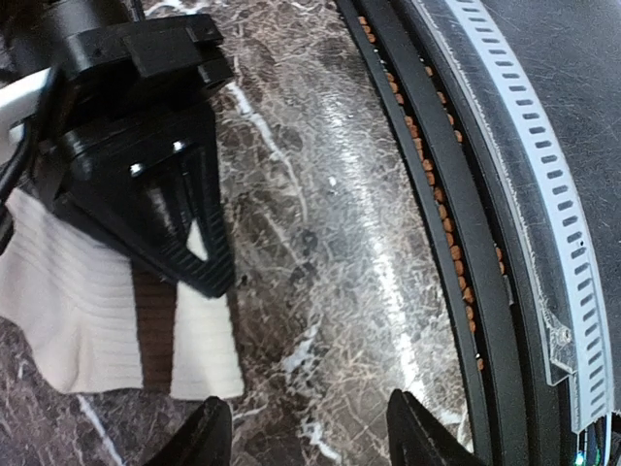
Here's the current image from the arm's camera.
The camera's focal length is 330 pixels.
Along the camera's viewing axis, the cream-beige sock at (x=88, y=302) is 15.4 cm out.
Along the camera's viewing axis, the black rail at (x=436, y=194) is 17.8 cm out.
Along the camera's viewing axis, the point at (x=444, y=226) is 17.5 cm out.
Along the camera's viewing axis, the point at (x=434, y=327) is 16.1 cm out.
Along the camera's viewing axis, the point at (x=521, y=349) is 16.1 cm out.
